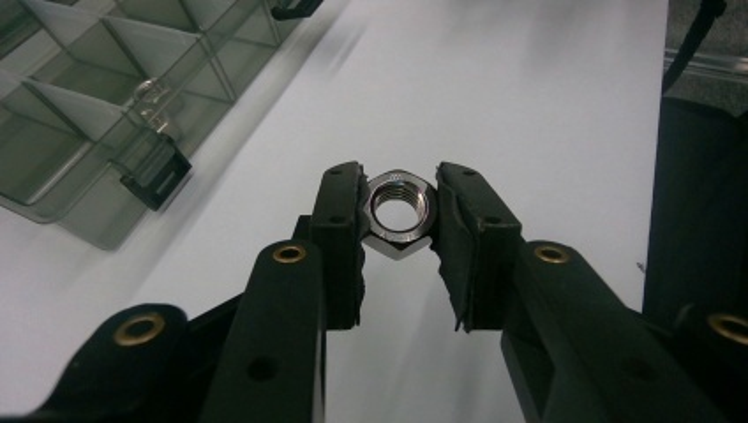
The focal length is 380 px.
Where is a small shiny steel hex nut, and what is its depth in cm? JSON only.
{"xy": [396, 185], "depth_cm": 10.3}
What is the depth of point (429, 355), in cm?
13.2
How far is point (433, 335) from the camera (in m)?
0.135
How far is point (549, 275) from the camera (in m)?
0.070
